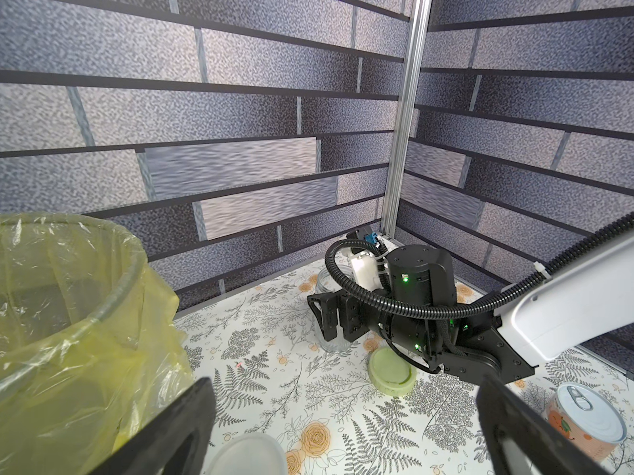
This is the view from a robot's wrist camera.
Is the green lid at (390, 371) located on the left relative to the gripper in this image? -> no
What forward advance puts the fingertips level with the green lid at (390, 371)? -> approximately 9.5 in
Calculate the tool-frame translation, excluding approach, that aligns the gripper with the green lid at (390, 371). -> 3.1 in right, 12.0 in down
